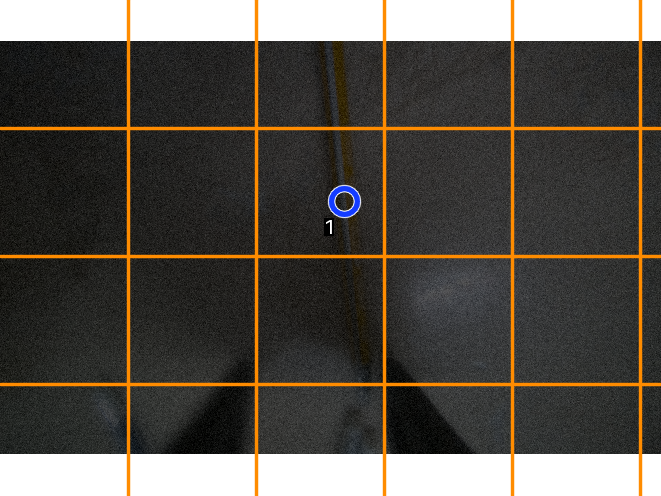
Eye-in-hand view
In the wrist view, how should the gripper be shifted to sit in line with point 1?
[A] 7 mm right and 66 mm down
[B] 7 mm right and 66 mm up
[B]
